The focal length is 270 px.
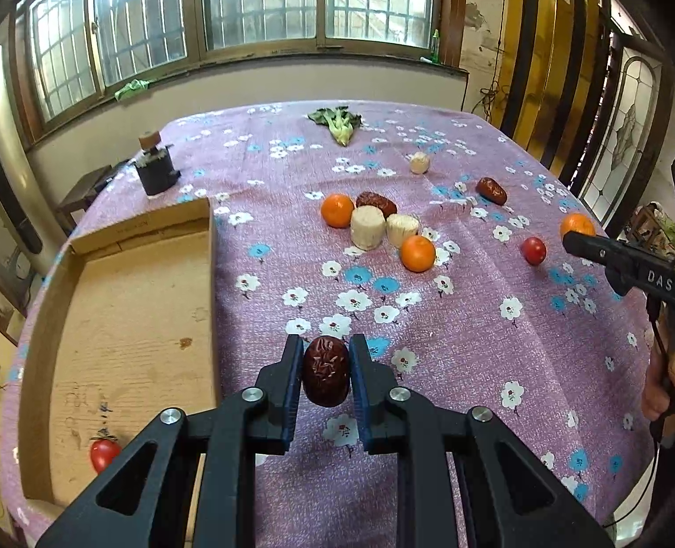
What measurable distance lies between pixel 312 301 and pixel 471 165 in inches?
15.11

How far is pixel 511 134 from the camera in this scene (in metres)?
1.144

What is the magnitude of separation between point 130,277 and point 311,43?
1377mm

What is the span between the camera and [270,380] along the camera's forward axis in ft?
0.289

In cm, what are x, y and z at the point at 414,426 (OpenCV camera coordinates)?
(2.2, 4.2, 6.5)

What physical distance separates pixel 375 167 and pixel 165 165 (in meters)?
0.308

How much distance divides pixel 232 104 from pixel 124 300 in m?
1.243

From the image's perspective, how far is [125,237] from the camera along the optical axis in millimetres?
238

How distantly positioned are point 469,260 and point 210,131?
55.2 centimetres

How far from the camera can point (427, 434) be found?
6.2cm

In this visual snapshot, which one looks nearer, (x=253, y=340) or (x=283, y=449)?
(x=283, y=449)

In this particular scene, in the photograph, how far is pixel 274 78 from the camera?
1.012m

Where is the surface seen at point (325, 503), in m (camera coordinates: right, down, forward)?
(-0.005, 0.137, 0.120)

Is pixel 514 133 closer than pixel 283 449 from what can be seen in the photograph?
No

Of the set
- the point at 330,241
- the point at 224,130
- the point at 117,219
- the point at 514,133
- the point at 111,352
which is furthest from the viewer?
the point at 514,133

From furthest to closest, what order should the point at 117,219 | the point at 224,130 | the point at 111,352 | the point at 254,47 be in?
the point at 254,47
the point at 224,130
the point at 117,219
the point at 111,352

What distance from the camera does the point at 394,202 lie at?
0.310 metres

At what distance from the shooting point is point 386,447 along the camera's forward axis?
0.068m

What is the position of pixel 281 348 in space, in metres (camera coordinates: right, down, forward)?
(-0.041, 0.055, 0.192)

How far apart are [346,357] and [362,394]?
0.094 feet

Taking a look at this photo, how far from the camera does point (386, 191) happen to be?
0.327m

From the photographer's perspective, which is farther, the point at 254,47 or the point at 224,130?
the point at 254,47

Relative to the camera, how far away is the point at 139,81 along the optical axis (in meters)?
0.818
